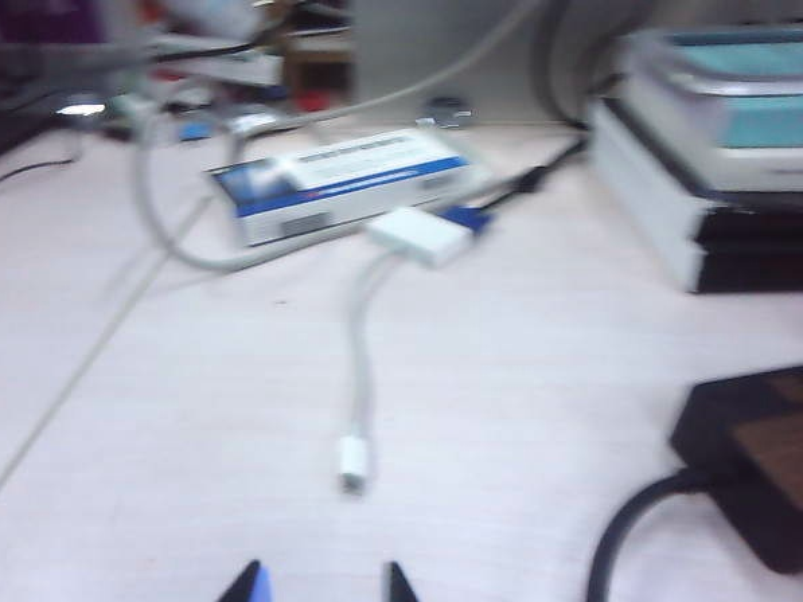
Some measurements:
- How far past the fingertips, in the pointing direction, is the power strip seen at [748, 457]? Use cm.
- 10.6 cm from the fingertips.
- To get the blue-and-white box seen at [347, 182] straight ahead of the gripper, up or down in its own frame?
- It's down.
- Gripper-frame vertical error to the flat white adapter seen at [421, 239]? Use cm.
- You'd move 6.1 cm down.
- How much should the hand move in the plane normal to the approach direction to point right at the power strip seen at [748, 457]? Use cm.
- The gripper should go 13.9 cm to the right and 6.9 cm down.
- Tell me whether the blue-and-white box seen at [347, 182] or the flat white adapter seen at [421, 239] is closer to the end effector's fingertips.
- closer: the flat white adapter
